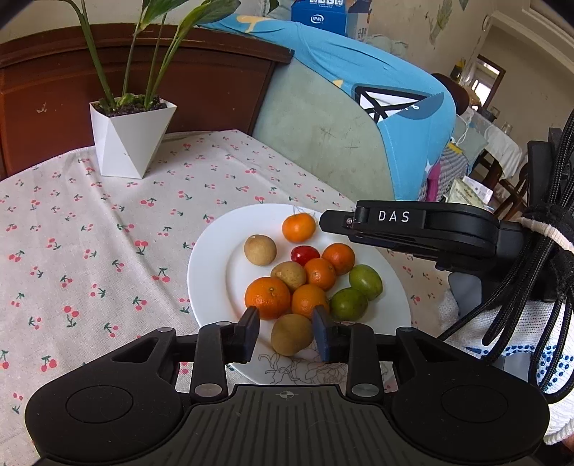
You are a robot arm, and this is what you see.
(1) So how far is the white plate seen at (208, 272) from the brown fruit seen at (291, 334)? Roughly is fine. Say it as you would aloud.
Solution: Eight centimetres
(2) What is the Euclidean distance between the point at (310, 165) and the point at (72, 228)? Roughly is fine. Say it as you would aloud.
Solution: Thirty-eight centimetres
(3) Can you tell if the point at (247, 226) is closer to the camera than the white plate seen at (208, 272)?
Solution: Nope
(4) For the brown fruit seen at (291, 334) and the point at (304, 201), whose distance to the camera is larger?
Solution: The point at (304, 201)
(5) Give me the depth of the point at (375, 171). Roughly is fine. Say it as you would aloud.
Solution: Thirty-eight centimetres
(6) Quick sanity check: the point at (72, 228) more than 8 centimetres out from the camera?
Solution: Yep
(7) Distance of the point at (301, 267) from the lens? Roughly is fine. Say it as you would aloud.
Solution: Twenty-one centimetres
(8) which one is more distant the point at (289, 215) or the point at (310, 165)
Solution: The point at (310, 165)
